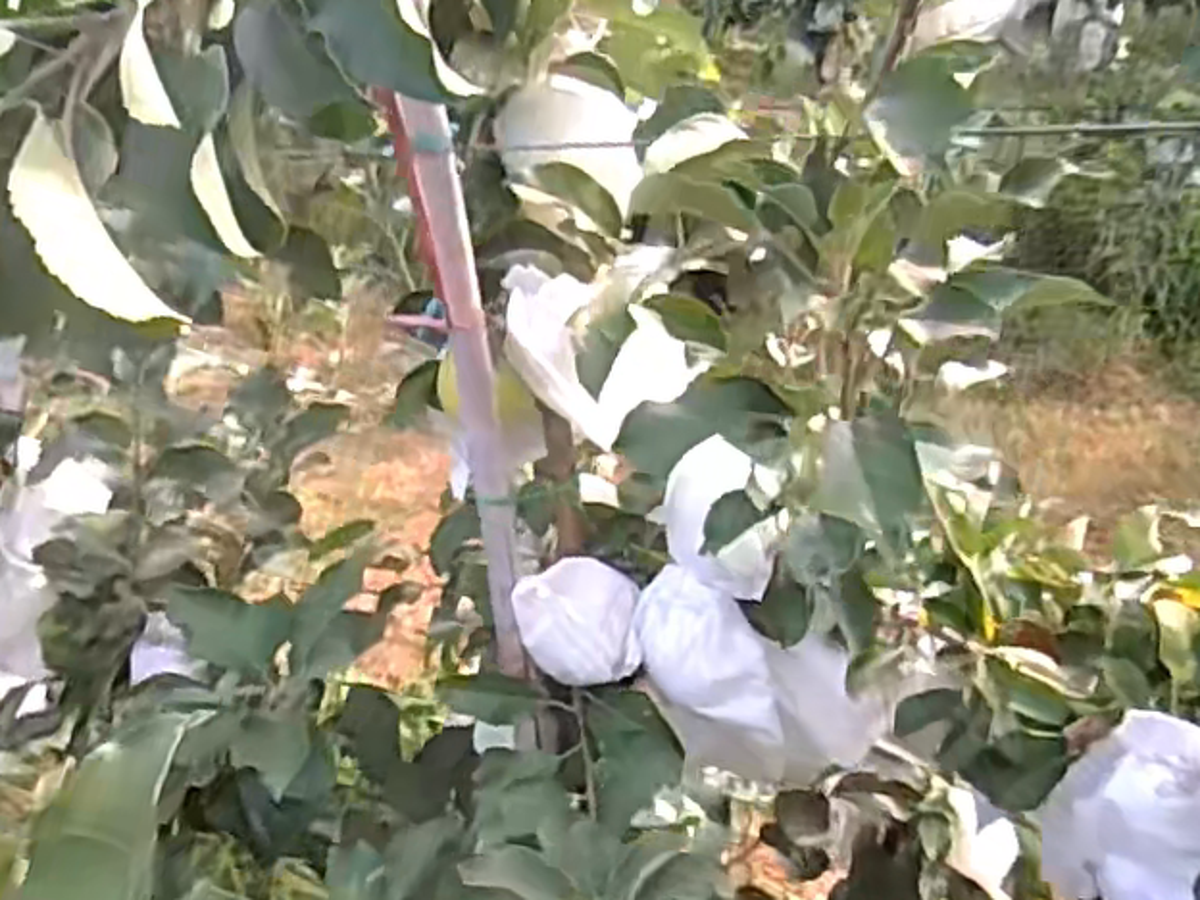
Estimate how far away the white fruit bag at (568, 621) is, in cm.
78.4
